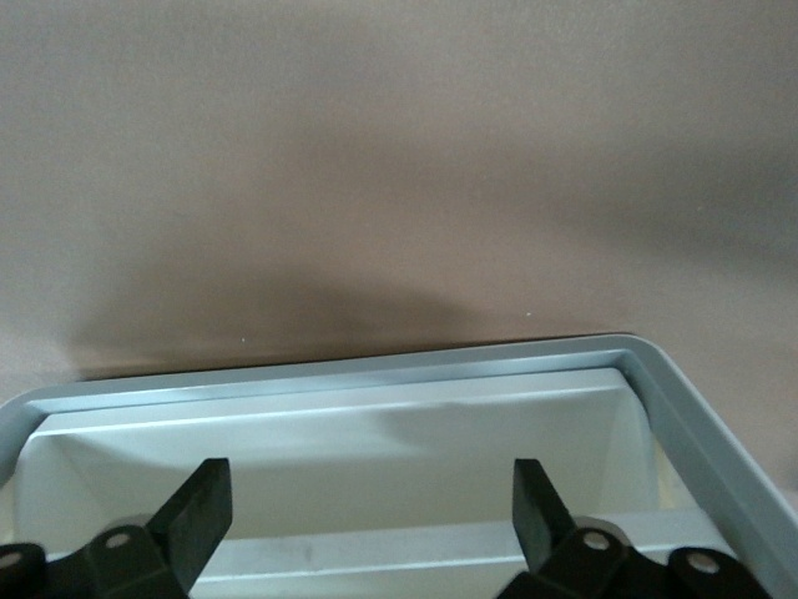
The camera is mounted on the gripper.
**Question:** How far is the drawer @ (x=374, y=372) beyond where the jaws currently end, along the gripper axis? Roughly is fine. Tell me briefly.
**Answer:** Approximately 0.04 m.

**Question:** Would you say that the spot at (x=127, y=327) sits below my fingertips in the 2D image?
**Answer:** No.

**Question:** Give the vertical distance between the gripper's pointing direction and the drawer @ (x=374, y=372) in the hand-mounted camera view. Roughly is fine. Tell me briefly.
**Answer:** Roughly 0.03 m up.

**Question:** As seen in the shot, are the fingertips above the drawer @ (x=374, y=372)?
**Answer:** No.

